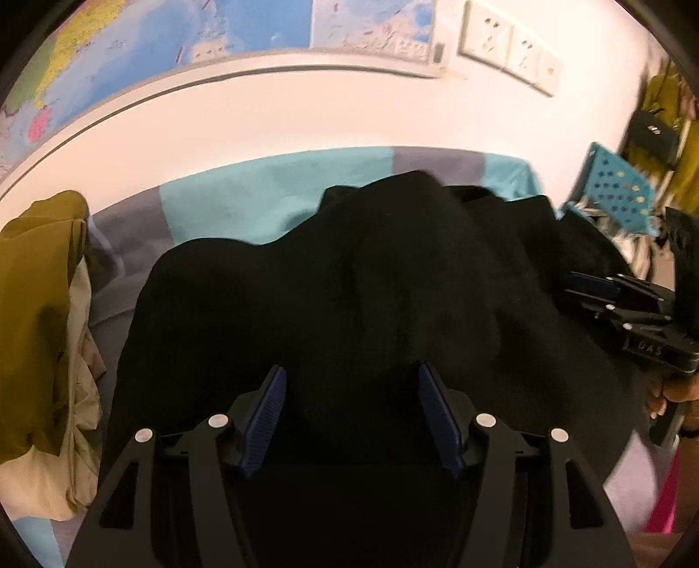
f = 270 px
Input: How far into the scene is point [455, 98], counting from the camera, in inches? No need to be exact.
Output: approximately 9 in
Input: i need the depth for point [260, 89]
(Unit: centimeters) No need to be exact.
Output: approximately 17 cm
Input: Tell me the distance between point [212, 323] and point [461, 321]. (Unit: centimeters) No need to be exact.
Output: approximately 12 cm
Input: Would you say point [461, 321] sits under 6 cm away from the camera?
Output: no
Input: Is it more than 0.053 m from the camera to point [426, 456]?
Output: yes
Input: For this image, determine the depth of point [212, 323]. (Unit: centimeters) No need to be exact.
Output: approximately 12 cm
